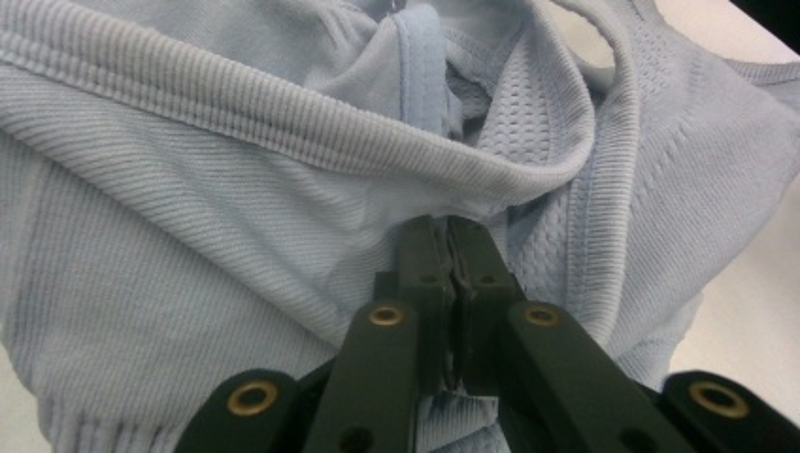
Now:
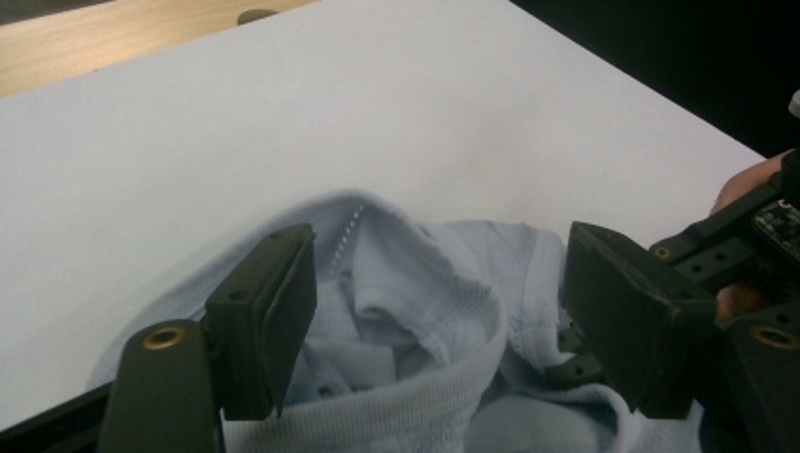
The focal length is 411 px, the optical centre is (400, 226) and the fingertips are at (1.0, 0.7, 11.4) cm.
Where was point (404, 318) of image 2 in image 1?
[467, 67]
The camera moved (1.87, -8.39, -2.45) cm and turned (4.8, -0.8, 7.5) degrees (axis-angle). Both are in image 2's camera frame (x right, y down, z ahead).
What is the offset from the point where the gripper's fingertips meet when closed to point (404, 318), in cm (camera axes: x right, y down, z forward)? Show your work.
In image 1: (467, 67)
Lens distortion: small
Corrected for the turn = (467, 67) rotated by (-4.8, 0.8, -7.5) degrees = (452, 98)
Parallax in y = 98 - 318 = -220 px
Pixels from centre = 98 - 226 = -128 px
Depth = (focal length × move down - pixels from centre × move ahead) / parallax = (411 × (-8.39) - (-128) × (-2.45)) / (-220) = (-3448.29 - 313.6) / (-220) = -3761.89 / (-220) = 17.1 cm
Right of the camera = (x - centre x) × depth / focal length = (404 - 400) × 17.1 / 411 = 0.2 cm
Down from the camera = (y - centre y) × depth / focal length = (318 - 226) × 17.1 / 411 = 3.8 cm
From the fingertips = (right, down, depth) - fingertips = (0.2, 3.8, 17.1) - (1.0, 0.7, 11.4) = (-0.8, 3.1, 5.7) cm
If I closed now, would that point be between the fingertips? no
